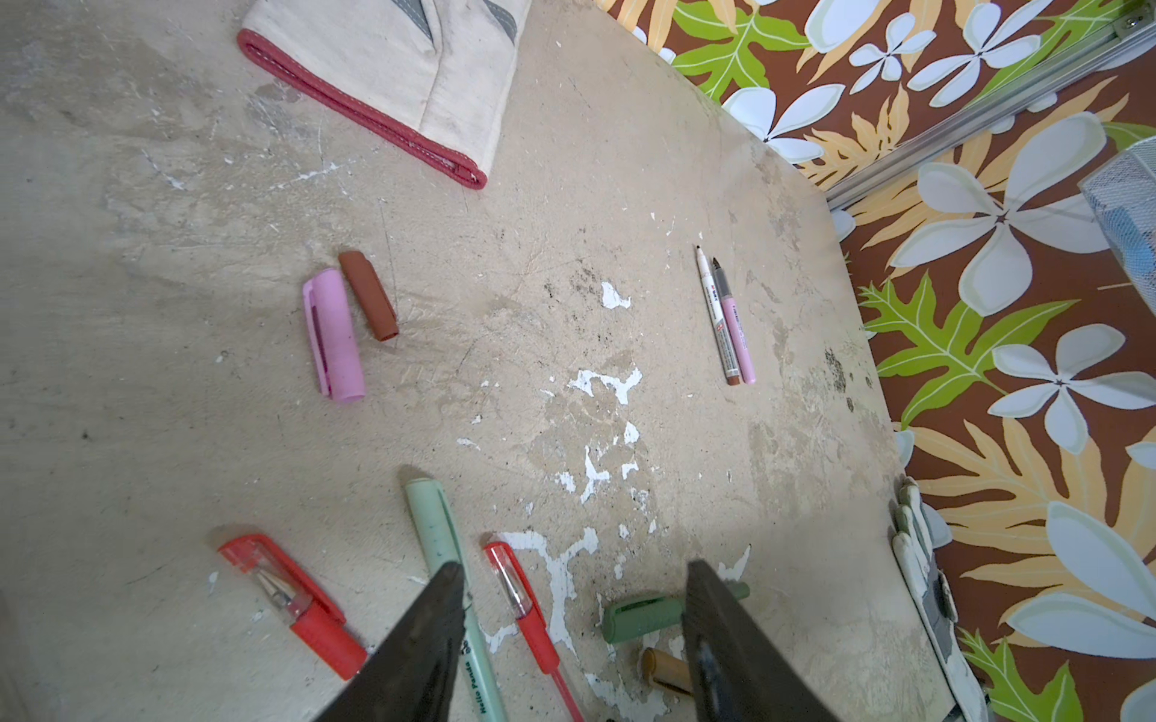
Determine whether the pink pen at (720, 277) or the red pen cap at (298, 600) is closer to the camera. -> The red pen cap.
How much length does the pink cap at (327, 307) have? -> 0.056m.
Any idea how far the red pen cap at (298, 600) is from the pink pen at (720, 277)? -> 0.390m.
